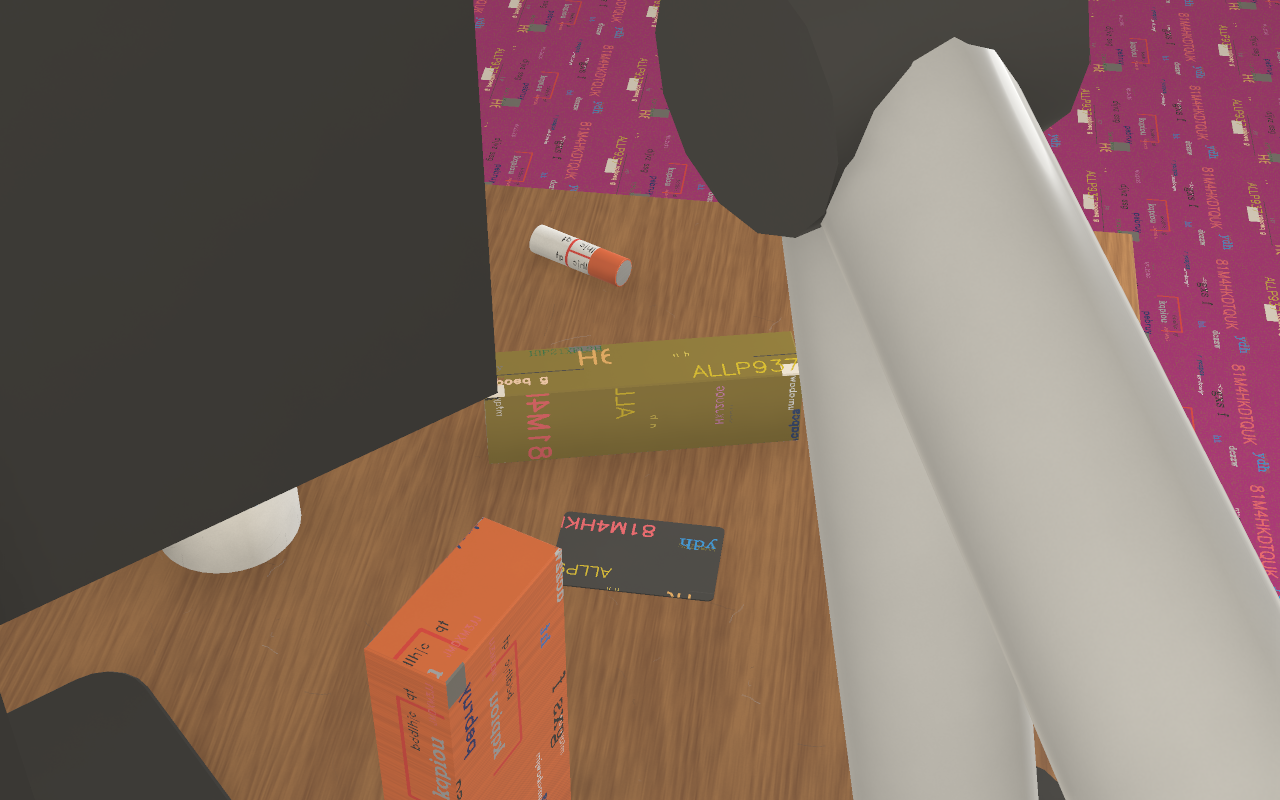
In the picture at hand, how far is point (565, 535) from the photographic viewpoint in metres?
1.023

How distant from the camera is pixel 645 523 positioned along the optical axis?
103.0 cm

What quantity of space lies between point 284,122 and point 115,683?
1.109ft

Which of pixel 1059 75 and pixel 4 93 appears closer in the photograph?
pixel 1059 75

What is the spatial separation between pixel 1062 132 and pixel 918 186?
95.58 inches

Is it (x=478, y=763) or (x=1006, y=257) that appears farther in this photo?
(x=478, y=763)

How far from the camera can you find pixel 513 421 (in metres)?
1.048

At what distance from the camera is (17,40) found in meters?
0.642

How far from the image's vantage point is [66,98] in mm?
664

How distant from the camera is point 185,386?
2.508 ft

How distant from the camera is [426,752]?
2.452 ft

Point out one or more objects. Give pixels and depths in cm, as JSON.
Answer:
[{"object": "battery", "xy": [580, 255], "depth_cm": 118.8}]

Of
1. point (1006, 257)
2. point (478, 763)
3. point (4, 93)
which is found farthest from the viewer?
point (478, 763)

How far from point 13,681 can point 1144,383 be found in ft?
2.166

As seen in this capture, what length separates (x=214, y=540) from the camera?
38.88 inches

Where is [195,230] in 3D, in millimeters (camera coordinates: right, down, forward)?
(-166, -63, 727)

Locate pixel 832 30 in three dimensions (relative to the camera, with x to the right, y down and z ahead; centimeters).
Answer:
(4.9, -9.4, 49.3)

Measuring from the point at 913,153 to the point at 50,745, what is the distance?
581mm
